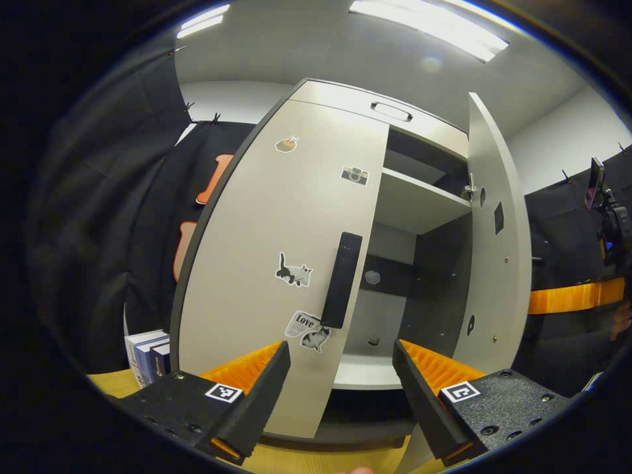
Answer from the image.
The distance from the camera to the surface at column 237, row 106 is 1182 mm.
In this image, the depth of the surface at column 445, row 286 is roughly 425 mm.
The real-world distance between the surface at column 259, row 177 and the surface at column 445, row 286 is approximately 485 mm.
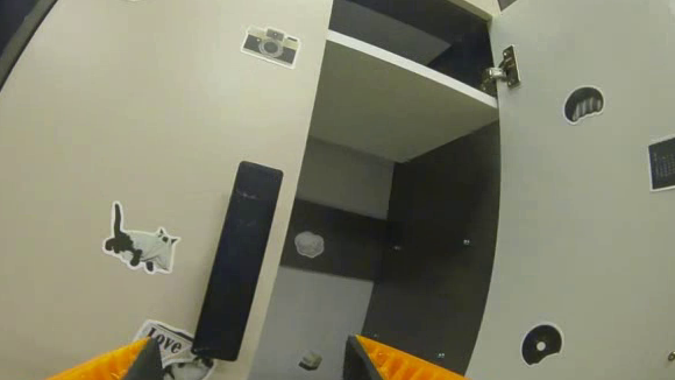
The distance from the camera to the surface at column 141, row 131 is 239 mm.
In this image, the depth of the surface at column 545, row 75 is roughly 343 mm.
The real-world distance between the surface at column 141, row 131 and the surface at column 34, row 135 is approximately 86 mm.
